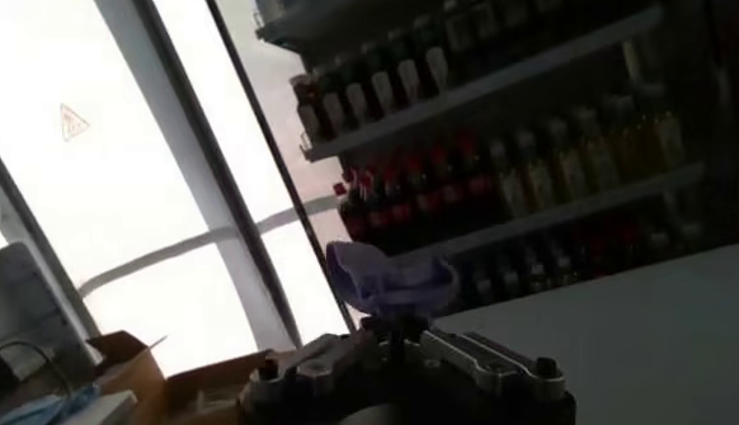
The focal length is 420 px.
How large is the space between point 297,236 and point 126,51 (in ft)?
3.737

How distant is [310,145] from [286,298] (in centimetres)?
108.3

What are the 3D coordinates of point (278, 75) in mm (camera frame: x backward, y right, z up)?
(-1370, -296, 445)

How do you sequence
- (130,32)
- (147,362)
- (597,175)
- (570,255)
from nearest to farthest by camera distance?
1. (597,175)
2. (570,255)
3. (130,32)
4. (147,362)

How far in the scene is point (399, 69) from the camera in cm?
105.6

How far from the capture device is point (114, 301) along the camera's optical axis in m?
2.302

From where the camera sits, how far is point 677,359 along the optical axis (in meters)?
0.384

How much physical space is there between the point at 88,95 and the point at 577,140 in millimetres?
2104

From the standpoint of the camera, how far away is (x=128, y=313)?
7.578ft

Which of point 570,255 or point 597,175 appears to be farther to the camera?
point 570,255

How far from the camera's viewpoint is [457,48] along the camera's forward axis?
1032 mm

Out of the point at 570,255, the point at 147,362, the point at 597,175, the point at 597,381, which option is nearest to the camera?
the point at 597,381

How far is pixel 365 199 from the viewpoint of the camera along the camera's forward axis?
116.1cm

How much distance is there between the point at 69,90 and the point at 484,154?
199.2cm

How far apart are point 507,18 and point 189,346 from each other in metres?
2.223

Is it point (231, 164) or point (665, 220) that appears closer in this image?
point (665, 220)

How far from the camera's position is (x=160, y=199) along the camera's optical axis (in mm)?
2074

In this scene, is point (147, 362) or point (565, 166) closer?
point (565, 166)

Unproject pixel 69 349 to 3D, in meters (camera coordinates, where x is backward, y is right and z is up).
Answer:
(-2.291, -1.677, -0.765)

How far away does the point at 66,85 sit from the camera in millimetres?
1975

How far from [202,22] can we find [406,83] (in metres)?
1.156

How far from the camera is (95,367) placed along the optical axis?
230.9cm

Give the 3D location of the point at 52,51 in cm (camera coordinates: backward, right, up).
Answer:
(-193.5, -147.3, 74.8)
